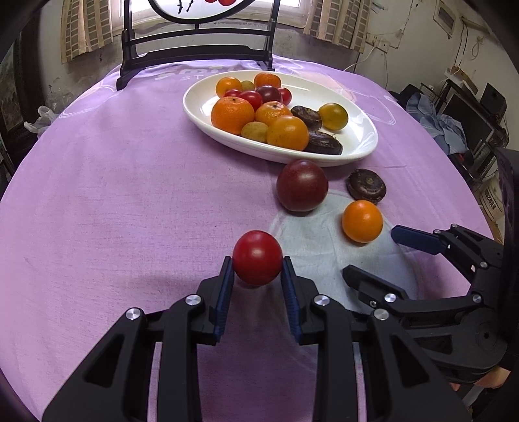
> Is the list [the red cherry tomato @ 256,254, the orange fruit @ 363,221] already sorted by image x from smallest to largest, with x growing rightward?
yes
> The arm nudges the red cherry tomato @ 256,254 directly toward the orange fruit @ 363,221. In which image direction does the red cherry tomato @ 256,254 move, right or left?
right
> Tapping the white plate @ 359,137 on its right edge sends it which way, away from the centre or toward the centre of the image?
toward the centre
